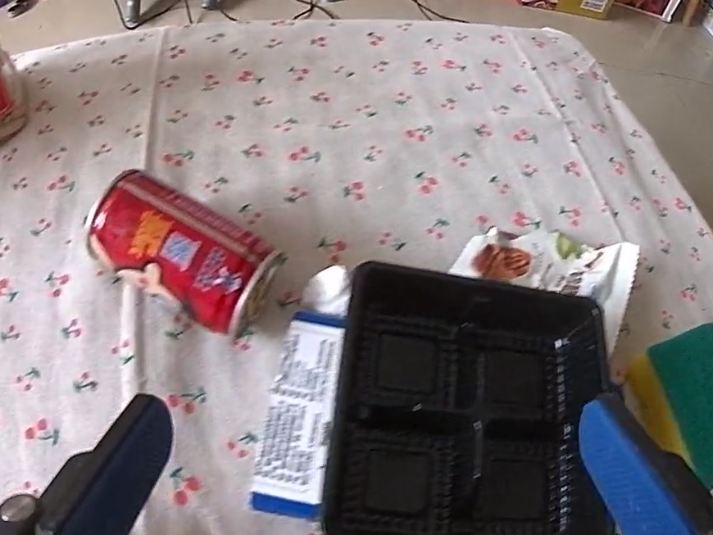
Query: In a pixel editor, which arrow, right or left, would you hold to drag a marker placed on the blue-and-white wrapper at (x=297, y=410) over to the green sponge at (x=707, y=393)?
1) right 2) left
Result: 1
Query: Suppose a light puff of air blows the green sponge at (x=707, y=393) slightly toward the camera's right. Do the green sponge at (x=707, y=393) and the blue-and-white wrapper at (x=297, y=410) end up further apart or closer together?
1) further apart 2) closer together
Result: 1
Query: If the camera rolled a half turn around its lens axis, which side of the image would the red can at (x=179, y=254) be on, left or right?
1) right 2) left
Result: 1
